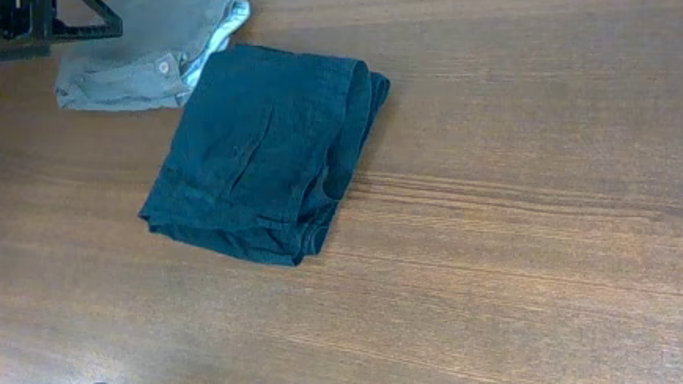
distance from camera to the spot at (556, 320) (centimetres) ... 46.6
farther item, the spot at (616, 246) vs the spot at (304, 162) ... spot at (304, 162)
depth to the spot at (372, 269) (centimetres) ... 54.9
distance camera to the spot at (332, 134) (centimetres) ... 62.1
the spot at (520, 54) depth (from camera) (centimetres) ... 62.3
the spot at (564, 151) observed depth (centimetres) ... 54.5
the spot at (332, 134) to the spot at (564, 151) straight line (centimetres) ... 26.2
